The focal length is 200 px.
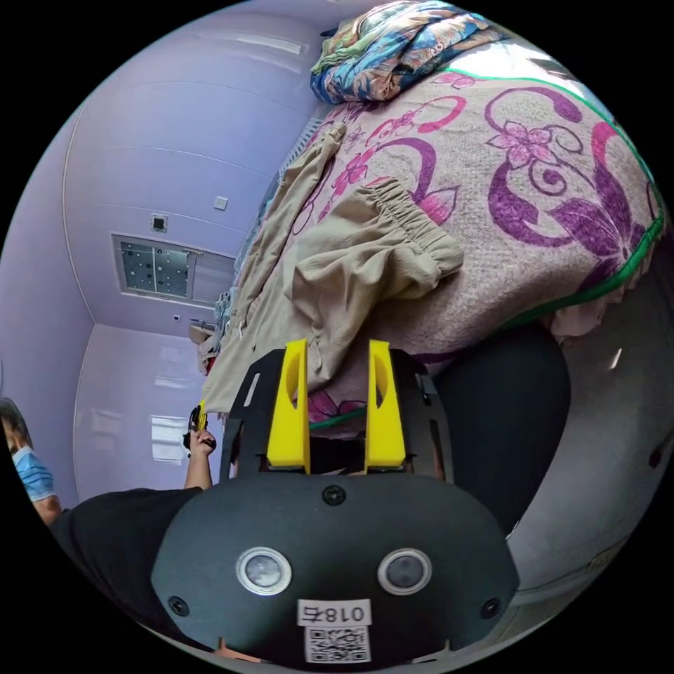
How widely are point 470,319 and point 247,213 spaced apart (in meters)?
1.836

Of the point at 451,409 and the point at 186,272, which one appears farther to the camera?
the point at 186,272

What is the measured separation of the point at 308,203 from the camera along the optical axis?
0.431 meters

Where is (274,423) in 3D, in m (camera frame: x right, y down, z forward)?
(-0.025, 0.031, 0.071)

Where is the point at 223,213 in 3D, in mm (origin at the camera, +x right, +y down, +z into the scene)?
(-972, -1086, 1286)

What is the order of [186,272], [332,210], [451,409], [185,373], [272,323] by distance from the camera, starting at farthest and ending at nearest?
[185,373], [186,272], [272,323], [332,210], [451,409]

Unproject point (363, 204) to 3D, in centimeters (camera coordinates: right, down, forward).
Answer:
(2.6, -14.9, 18.2)

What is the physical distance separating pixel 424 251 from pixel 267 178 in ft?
5.441

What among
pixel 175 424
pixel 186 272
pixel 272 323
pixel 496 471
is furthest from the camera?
pixel 175 424

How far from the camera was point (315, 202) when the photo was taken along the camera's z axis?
40.4 cm

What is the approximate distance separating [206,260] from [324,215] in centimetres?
194.5

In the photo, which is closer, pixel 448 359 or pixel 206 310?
pixel 448 359

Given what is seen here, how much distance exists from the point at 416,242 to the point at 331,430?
321mm

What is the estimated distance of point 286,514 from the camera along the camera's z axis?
3.9 centimetres

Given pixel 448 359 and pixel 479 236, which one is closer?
pixel 479 236

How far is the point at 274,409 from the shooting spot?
75 millimetres

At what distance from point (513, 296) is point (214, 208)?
1934 millimetres

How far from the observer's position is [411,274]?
0.400 ft

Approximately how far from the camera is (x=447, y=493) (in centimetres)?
4.2

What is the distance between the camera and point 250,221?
1.422 meters

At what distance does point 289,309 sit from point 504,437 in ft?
1.171

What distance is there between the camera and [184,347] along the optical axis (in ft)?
8.141

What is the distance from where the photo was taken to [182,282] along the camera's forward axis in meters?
1.767
